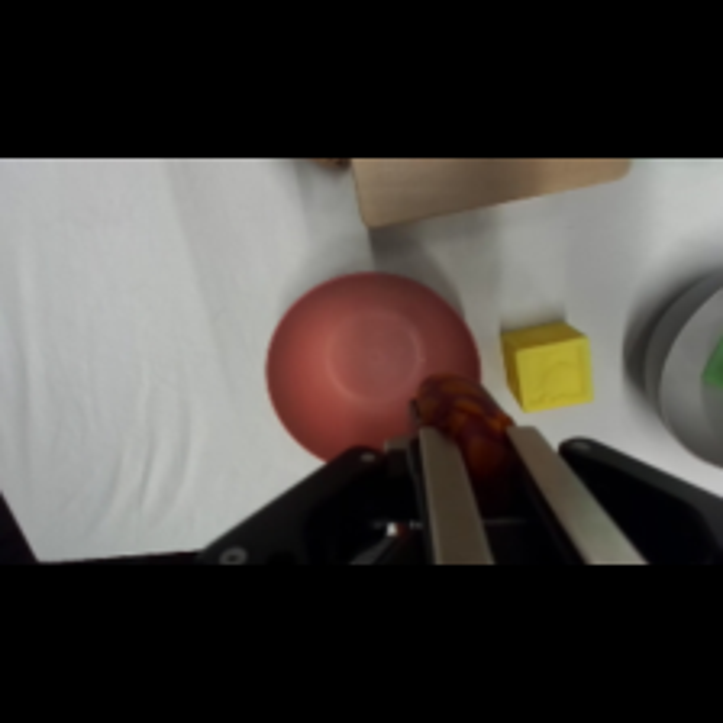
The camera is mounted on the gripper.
Could you estimate how far the red ball near (466, 414) is from the camera?
Options: 7.2 inches | 4.8 inches
Answer: 4.8 inches
What's the z-distance of point (340, 379) from the camera?
Options: 14.7 inches | 9.3 inches
Answer: 14.7 inches
Tell me how far into the scene point (385, 279) sits, measured from the camera.
Options: 11.9 inches | 17.8 inches | 26.6 inches | 7.9 inches
Answer: 11.9 inches
How far is the pink bowl near (369, 363) beyond point (279, 334) as seen from the camera?
Options: 1.5 inches | 3.8 inches | 2.4 inches
Answer: 2.4 inches
Guess how far the tan box near (485, 185) is from the lens.
Options: 12.6 inches | 8.7 inches
Answer: 8.7 inches
If I'm looking through this camera, how far away is point (556, 324)?
Options: 9.1 inches | 13.4 inches
Answer: 13.4 inches
